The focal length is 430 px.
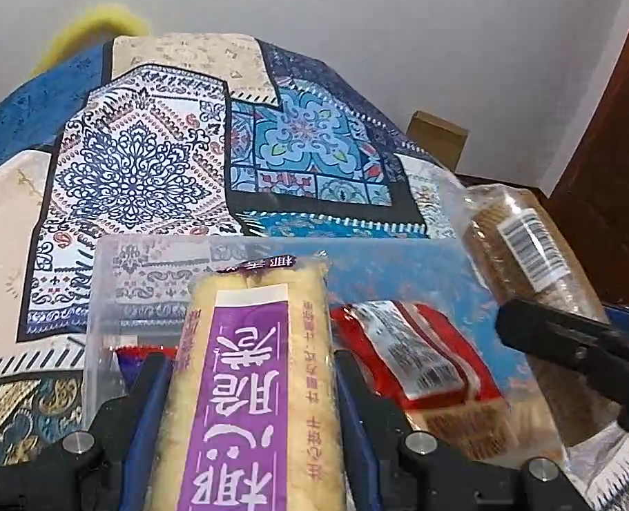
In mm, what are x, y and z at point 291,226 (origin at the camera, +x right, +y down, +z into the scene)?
(-20, -26, 385)

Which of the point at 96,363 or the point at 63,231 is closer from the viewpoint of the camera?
the point at 96,363

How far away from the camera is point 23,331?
227 millimetres

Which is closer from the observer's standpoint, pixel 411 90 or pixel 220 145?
pixel 220 145

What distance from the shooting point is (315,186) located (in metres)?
0.449

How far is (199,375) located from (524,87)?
76.38 inches

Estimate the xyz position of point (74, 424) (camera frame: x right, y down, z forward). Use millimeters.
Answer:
(-128, 94, 192)

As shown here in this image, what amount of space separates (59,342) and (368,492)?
228 millimetres

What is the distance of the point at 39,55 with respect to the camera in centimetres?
98.1

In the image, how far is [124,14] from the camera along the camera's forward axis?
1.006m

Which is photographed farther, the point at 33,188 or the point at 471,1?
the point at 471,1

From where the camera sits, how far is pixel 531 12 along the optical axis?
133.7 centimetres

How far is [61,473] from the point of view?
2.38 inches

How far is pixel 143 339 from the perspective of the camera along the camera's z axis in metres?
0.247

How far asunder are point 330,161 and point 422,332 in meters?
0.260

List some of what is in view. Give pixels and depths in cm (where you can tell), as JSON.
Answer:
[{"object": "purple label", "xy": [252, 416], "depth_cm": 8.7}, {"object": "clear plastic bin", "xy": [141, 284]}, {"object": "patchwork quilt", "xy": [141, 153], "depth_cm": 37.0}, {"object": "red snack pack", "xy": [418, 360], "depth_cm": 24.0}]

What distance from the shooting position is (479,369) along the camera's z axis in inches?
9.79

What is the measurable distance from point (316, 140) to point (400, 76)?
1.129 m
